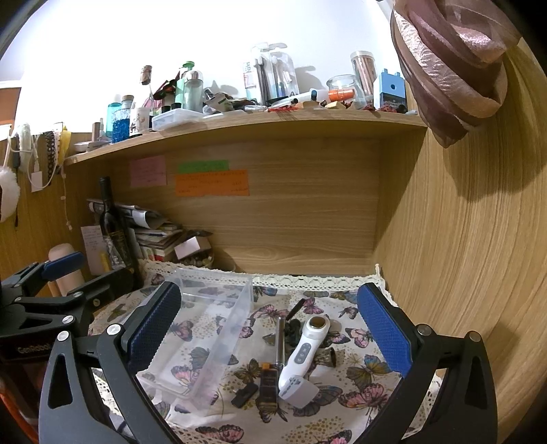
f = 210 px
Where along the depth axis is the spot near 280,340, counting from the camera? 29.7 cm.
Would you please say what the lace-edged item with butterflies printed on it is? A tablecloth
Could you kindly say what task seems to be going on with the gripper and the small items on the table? Picking up or sorting small items
Pixel 370,126 and the spot near 244,394: which one is nearer to the camera? The spot near 244,394.
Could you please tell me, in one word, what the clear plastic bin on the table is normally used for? Storage
